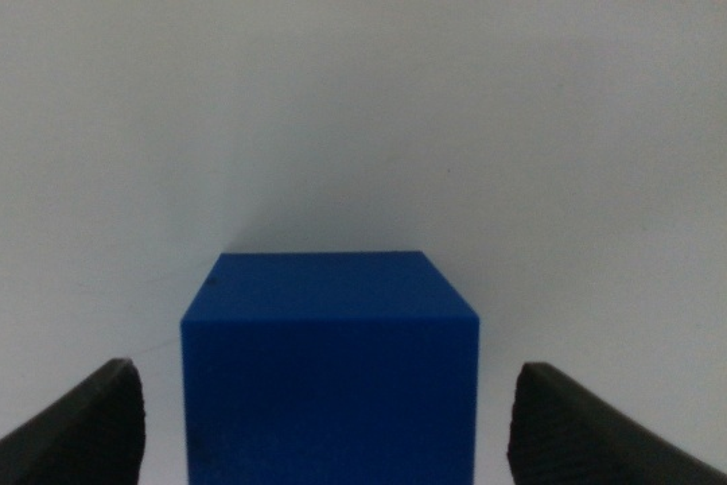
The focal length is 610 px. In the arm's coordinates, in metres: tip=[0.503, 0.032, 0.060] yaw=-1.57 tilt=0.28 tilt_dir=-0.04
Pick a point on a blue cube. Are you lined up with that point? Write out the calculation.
Blue cube: at (330, 377)
Going straight down, the gripper lands at: (324, 410)
Error right in the picture ≈ 0.001 m
Error up in the picture ≈ 0.010 m
Picture right, in the arm's axes = (cos(yaw), sin(yaw)) = (cos(-1.57), sin(-1.57)) = (0.001, -1.000)
Picture up, in the arm's axes = (-sin(yaw), cos(yaw)) = (1.000, 0.001)
Move = error right × picture right + error up × picture up = 0.001 × (0.001, -1.000) + 0.010 × (1.000, 0.001) = (0.010, -0.001) m
New position = tip + move = (0.503, 0.032) + (0.010, -0.001) = (0.513, 0.031) m
Distance to move = √(0.010² + (-0.001)²) = 0.010 m
Lined up (within 0.02 m)? 0.010 < 0.02, so yes
